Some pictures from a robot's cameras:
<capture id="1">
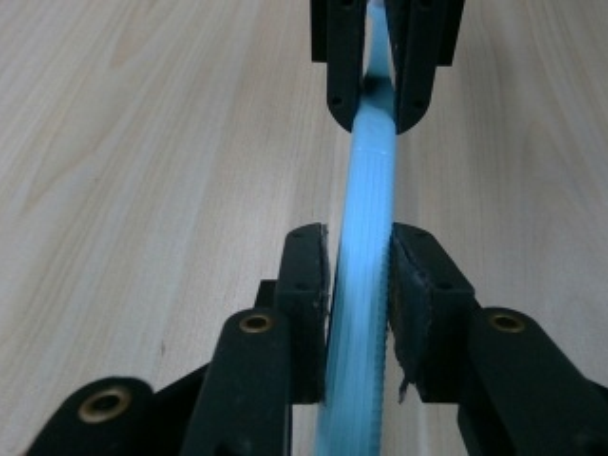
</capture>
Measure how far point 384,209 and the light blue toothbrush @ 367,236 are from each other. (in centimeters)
Somewhere around 0.8 cm.
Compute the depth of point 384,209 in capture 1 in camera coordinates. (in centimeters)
Looks like 9.2 cm.
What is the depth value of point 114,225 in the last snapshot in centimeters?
I'd estimate 16.0 cm.
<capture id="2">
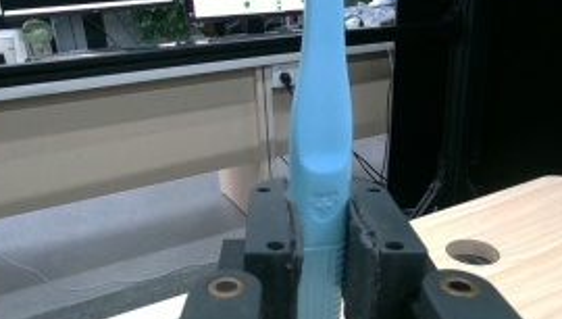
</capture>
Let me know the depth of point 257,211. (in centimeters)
Point 257,211 sits about 9.0 cm away.
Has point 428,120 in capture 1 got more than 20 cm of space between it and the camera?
no
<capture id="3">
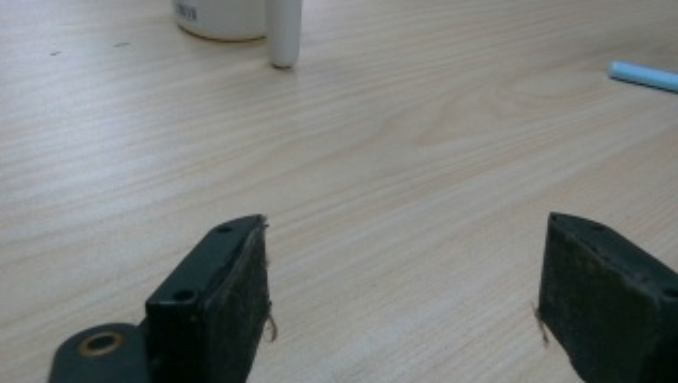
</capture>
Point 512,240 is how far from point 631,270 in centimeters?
Estimated: 11.5 cm.
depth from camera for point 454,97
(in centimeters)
About 26.4 cm from the camera.
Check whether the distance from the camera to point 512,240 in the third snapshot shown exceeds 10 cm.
yes
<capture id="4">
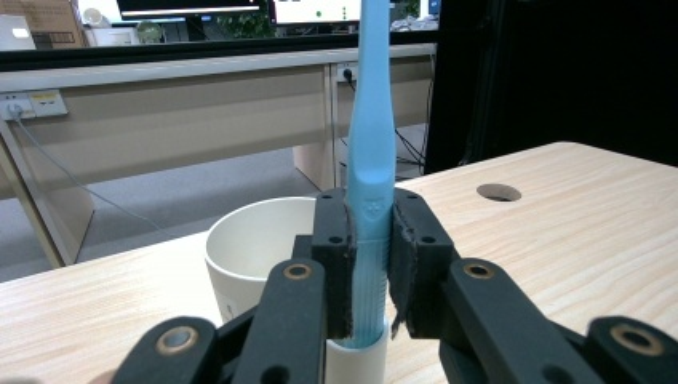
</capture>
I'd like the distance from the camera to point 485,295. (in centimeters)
6.4 cm or so.
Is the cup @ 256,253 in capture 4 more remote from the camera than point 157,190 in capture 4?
no
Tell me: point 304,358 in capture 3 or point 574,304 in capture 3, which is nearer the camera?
It's point 574,304 in capture 3.
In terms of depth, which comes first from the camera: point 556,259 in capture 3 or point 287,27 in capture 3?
Closer: point 556,259 in capture 3
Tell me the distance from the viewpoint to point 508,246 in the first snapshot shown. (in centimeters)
13.9 cm or so.
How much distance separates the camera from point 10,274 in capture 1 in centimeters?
Point 10,274 in capture 1 sits about 15.3 cm away.
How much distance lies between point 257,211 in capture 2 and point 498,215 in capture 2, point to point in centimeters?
Close to 49.0 cm.
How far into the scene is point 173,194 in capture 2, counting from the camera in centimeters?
The camera is 226.1 cm from point 173,194 in capture 2.
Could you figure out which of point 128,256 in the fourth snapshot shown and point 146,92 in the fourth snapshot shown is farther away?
I think point 146,92 in the fourth snapshot shown.
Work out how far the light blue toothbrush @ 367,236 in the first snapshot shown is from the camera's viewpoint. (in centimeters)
Maybe 8.9 cm.
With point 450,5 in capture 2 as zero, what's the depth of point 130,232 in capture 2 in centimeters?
By about 72.7 cm.
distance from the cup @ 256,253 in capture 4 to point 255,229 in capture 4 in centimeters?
roughly 1.5 cm
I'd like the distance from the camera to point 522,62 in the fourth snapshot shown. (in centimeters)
114.3 cm from the camera.
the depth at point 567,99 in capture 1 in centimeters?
Somewhere near 17.3 cm.
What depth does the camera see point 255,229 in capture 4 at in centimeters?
It's roughly 20.0 cm from the lens.
